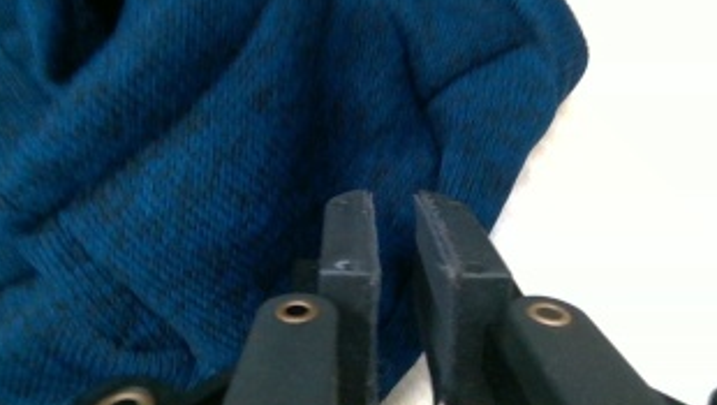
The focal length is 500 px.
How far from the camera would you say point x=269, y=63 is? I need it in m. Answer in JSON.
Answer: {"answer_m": 0.103}
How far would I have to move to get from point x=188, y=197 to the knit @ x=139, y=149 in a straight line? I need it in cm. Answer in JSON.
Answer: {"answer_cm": 1.4}
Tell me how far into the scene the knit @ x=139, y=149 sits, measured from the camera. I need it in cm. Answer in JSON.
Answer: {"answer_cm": 10.0}
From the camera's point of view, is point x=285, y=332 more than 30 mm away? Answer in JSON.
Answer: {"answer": true}
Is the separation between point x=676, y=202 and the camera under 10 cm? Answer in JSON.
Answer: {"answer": false}
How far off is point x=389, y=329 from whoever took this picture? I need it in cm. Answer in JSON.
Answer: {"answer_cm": 9.8}
